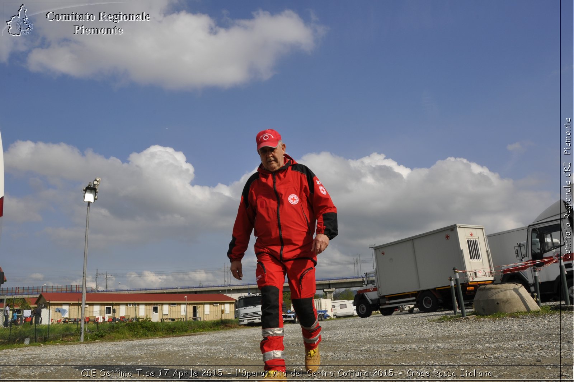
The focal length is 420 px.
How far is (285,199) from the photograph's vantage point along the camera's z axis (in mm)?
3568

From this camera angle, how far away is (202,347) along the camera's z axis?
22.1ft

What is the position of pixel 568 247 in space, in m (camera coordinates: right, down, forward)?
(8.69, 1.74, 13.08)

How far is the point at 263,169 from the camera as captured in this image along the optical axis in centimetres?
380

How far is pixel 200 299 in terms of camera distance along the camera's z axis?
61.7m

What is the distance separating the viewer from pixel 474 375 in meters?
2.85

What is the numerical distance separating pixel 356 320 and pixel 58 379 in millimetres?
17641

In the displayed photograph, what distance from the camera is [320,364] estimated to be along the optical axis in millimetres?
3855

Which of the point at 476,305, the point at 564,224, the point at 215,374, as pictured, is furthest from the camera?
the point at 564,224

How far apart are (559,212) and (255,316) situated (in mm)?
20260

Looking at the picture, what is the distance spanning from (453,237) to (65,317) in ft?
155

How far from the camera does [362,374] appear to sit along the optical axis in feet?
10.3

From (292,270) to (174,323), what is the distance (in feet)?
74.1

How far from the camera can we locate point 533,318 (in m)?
8.38

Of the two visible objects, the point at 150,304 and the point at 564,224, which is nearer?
the point at 564,224

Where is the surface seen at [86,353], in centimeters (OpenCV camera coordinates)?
(-314, 254, 663)

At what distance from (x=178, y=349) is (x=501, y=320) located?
6541 mm

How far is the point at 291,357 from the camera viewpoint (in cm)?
451

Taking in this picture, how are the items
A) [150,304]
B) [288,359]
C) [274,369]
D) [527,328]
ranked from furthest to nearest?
[150,304] → [527,328] → [288,359] → [274,369]

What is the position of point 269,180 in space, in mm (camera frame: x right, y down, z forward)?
(-152, -94, 3703)

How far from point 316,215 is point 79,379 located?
231cm

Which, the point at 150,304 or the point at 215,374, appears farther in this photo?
the point at 150,304

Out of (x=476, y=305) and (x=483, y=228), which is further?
(x=483, y=228)
